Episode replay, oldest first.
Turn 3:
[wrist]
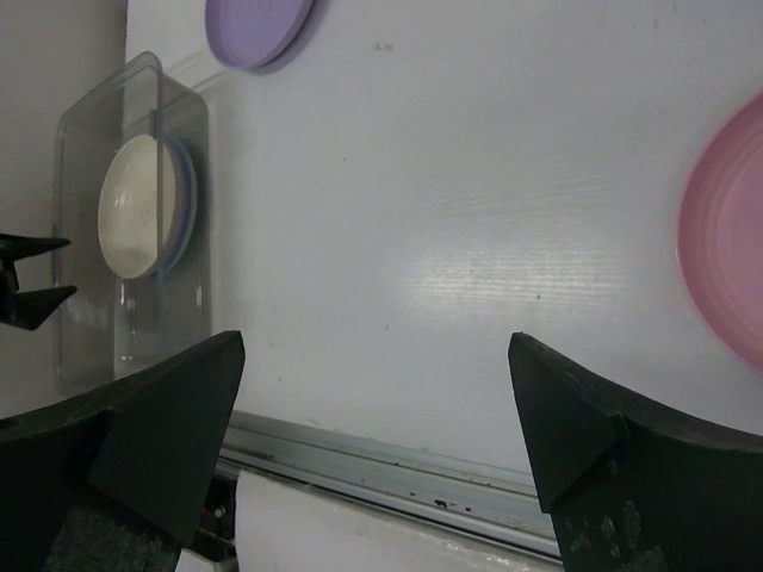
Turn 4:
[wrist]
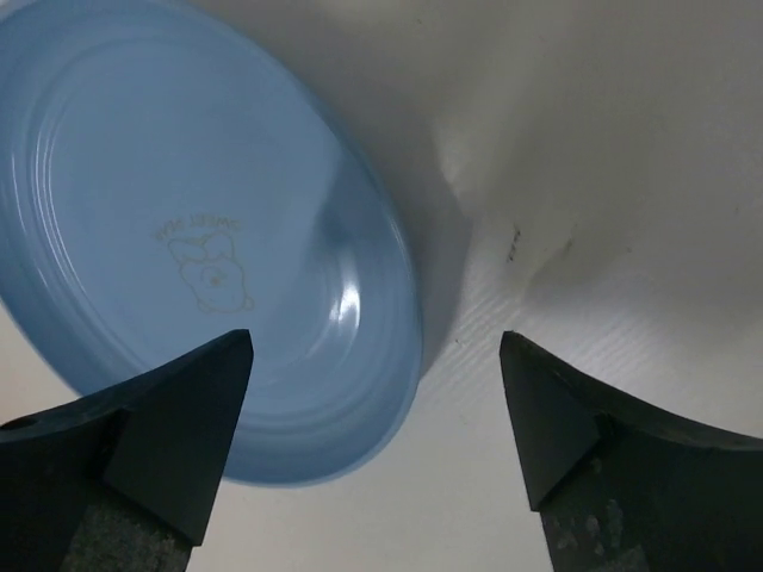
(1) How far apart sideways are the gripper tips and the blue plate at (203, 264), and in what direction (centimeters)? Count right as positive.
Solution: -7.3
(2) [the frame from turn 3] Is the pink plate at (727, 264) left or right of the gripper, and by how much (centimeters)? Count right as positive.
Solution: +21.0
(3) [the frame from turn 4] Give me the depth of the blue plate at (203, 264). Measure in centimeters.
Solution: 19.3
